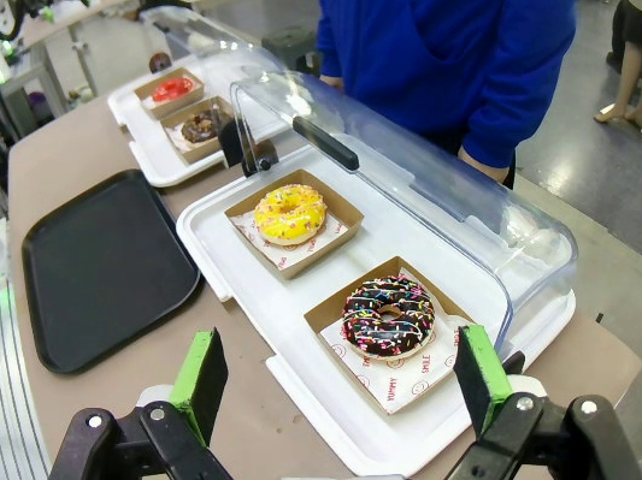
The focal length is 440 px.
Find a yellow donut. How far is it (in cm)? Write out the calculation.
Pixel: (290, 212)
Edge pixels: (259, 231), (321, 199)
Size in the image = √((321 - 259)² + (231 - 199)²) = 70 px
True size ≈ 9.1 cm
Depth = focal length × true size / size in the image = 440 × 9.1 / 70 = 57.2 cm
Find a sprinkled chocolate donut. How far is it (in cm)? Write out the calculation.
Pixel: (376, 336)
Edge pixels: (342, 316), (434, 316)
Size in the image = 434 - 342 = 92 px
True size ≈ 9.3 cm
Depth = focal length × true size / size in the image = 440 × 9.3 / 92 = 44.5 cm
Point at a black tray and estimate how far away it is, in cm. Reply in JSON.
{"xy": [109, 268], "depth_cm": 53.9}
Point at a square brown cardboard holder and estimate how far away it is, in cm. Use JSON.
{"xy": [345, 212], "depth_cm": 56.1}
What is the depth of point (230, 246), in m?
0.56
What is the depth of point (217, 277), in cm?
49.5
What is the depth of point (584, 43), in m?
2.99
